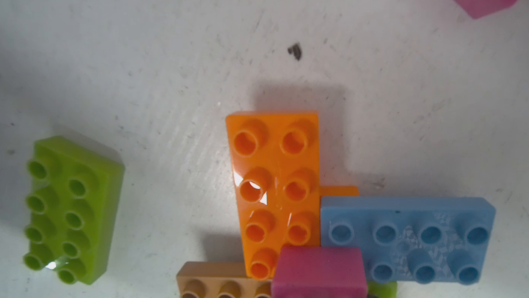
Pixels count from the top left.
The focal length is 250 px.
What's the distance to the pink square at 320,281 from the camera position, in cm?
Approximately 8.8 centimeters.

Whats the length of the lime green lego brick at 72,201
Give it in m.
around 0.061 meters

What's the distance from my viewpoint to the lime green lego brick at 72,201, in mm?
115 millimeters or so.

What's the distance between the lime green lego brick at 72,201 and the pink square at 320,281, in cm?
About 11.4 centimeters, straight-line.

